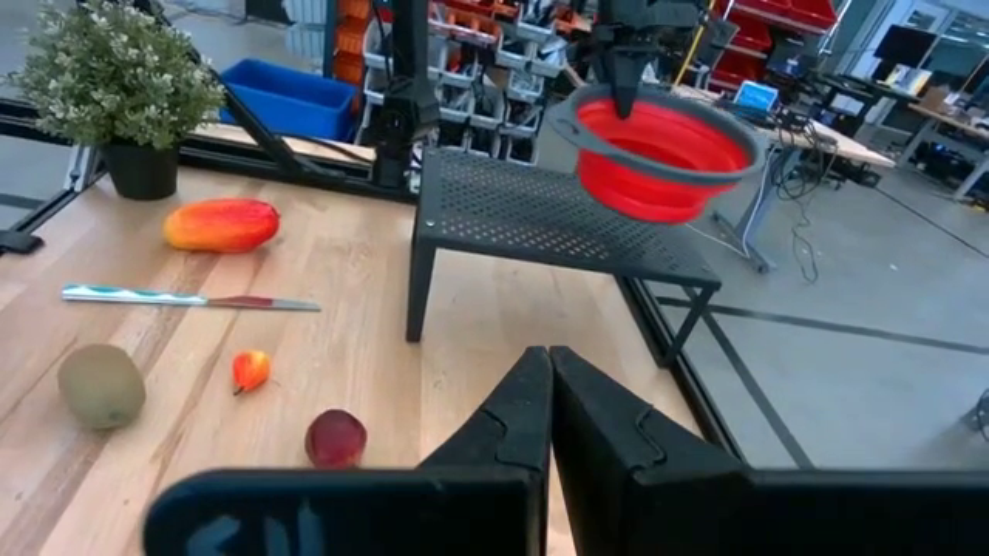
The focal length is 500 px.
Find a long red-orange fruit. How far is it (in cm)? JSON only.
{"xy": [218, 224], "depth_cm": 54.9}
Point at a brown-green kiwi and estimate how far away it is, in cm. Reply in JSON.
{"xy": [101, 380], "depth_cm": 36.0}
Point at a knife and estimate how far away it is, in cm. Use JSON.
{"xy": [78, 292], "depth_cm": 46.7}
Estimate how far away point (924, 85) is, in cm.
446.9
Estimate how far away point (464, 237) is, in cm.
47.1
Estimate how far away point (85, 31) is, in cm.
49.1
